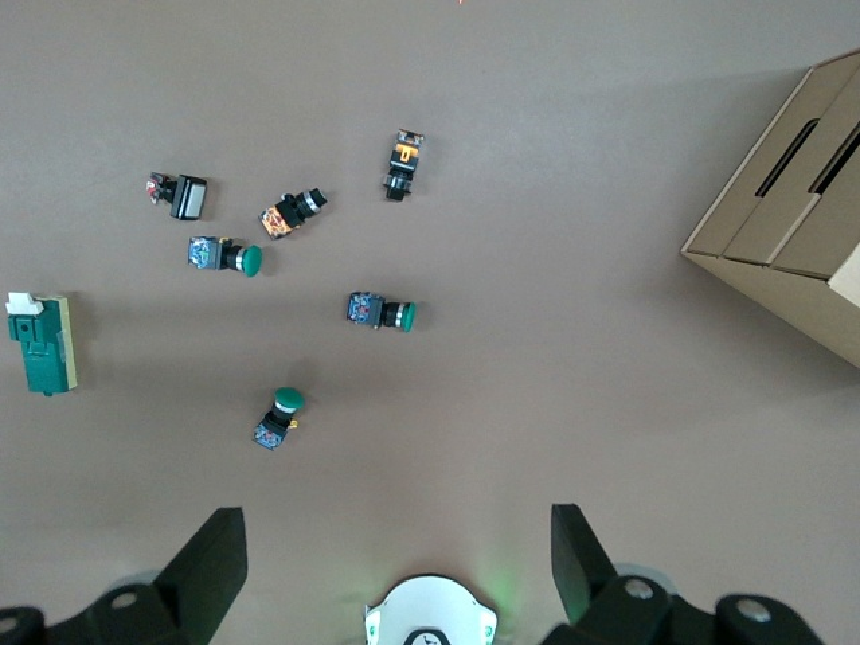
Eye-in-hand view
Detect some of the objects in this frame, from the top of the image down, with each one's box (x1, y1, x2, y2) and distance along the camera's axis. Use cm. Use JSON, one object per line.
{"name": "cardboard box", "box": [681, 50, 860, 367], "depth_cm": 46.5}
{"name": "small black cylindrical part", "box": [384, 168, 414, 202], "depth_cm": 58.8}
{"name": "small black cylindrical part", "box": [159, 179, 177, 204], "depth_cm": 60.4}
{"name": "small black cylindrical part", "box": [294, 188, 327, 222], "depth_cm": 60.2}
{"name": "small black cylindrical part", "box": [220, 245, 243, 271], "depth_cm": 61.7}
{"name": "green plastic block", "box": [8, 297, 77, 396], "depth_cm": 62.9}
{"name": "small black cylindrical part", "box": [382, 302, 402, 327], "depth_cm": 63.4}
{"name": "small black cylindrical part", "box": [263, 404, 293, 429], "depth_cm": 66.2}

